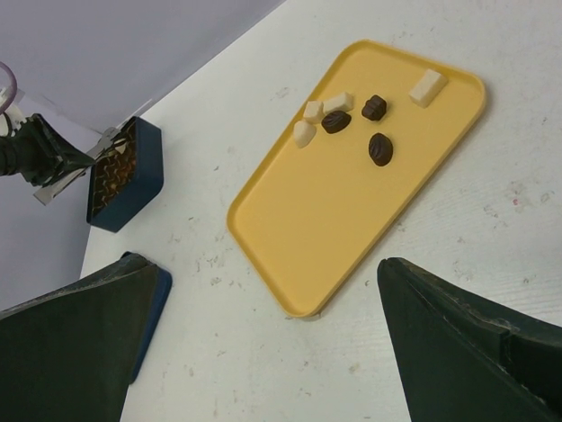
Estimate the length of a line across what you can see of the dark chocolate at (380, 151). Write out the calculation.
Real size ≈ 3.4 cm
Opposite edges: (380, 133), (380, 166)
Size in the image = 166 - 133 = 33 px
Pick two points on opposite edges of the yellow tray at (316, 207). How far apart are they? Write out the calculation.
Real size ≈ 30.8 cm
Opposite edges: (259, 273), (429, 60)
Size in the image = sqrt((429 - 259)^2 + (273 - 60)^2) = 273 px
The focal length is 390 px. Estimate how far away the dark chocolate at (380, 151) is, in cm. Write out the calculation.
Distance = focal length * real size / size in the image = 390 * 3.4 / 33 = 40.2 cm
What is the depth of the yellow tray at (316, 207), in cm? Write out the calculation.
Distance = focal length * real size / size in the image = 390 * 30.8 / 273 = 44.0 cm
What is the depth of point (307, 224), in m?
0.463
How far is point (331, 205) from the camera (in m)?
0.448
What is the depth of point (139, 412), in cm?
56.2
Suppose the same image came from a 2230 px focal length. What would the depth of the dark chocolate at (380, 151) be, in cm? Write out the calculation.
Distance = focal length * real size / size in the image = 2230 * 3.4 / 33 = 229.8 cm
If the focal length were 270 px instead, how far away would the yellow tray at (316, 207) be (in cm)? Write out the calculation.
Distance = focal length * real size / size in the image = 270 * 30.8 / 273 = 30.5 cm
